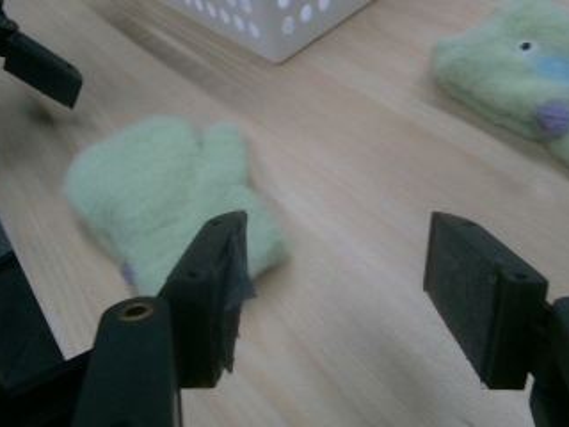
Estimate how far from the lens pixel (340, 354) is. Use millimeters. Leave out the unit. 139
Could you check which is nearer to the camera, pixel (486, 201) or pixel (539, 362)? pixel (539, 362)
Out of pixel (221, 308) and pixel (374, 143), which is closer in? pixel (221, 308)
